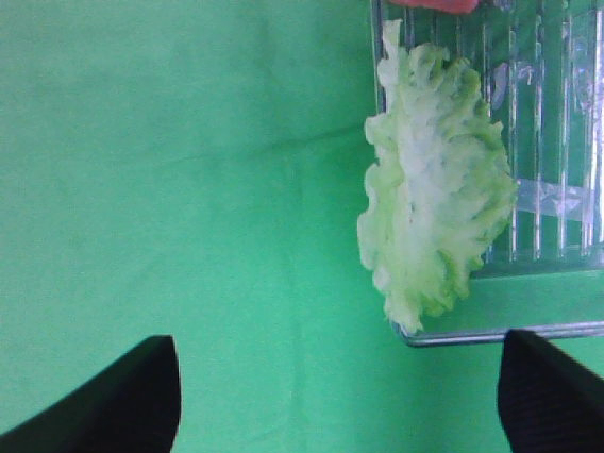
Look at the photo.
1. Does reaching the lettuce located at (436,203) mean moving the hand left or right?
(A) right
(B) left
A
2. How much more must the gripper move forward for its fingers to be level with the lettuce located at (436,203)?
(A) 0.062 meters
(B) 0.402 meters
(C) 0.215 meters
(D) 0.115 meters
D
